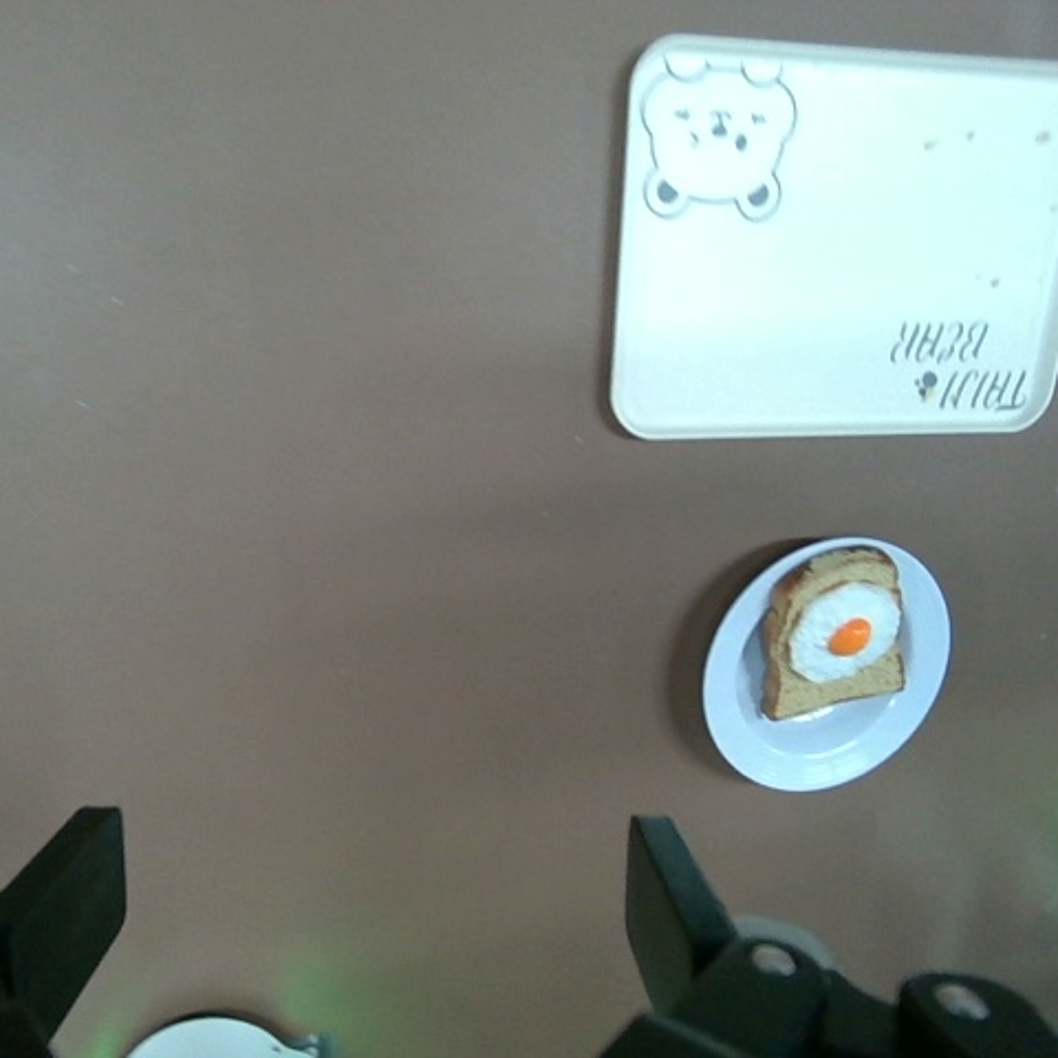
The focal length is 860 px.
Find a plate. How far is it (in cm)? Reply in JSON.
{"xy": [818, 750], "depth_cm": 71.5}
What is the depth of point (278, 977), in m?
0.702
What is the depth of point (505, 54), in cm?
55.1
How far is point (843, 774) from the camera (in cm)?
71.4
